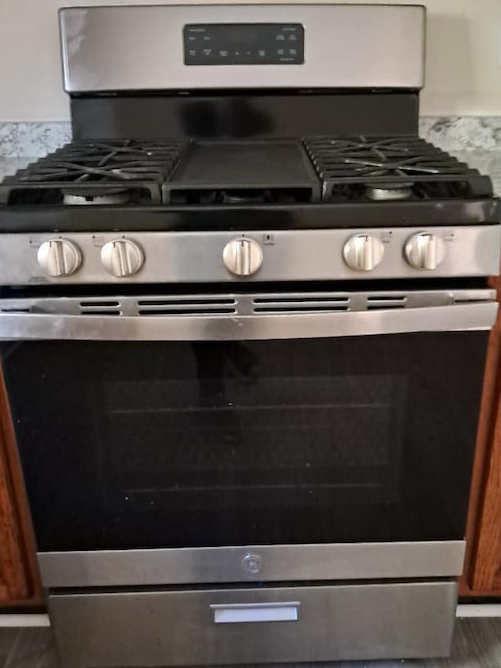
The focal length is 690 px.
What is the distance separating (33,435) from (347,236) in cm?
57

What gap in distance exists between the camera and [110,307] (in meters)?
0.97

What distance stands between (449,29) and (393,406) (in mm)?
874

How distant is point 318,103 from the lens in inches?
55.5

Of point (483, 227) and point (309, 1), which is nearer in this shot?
point (483, 227)

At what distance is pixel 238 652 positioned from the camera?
1244mm

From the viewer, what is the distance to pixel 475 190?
0.97 metres

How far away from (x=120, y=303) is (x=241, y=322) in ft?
0.57

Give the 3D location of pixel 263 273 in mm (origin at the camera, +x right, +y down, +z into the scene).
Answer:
(18, -84, 957)

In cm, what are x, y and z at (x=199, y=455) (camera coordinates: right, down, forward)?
(-8, 19, 109)

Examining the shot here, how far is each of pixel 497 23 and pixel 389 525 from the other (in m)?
1.06

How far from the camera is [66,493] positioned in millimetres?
1113

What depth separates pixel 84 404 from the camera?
1.05 m

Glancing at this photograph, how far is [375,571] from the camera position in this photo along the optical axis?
1175mm

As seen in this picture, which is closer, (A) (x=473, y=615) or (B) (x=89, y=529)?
(B) (x=89, y=529)

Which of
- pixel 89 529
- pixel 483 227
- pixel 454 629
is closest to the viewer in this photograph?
pixel 483 227

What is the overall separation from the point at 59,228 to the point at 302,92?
0.68 m

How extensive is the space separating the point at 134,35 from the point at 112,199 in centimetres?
55

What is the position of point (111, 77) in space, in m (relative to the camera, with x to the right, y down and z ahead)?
(-0.28, -0.51, 1.37)

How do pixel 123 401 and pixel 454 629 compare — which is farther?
pixel 454 629

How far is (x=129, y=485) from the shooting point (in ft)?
3.63

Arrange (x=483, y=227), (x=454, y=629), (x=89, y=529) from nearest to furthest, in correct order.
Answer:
(x=483, y=227) < (x=89, y=529) < (x=454, y=629)

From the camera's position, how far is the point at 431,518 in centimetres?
115
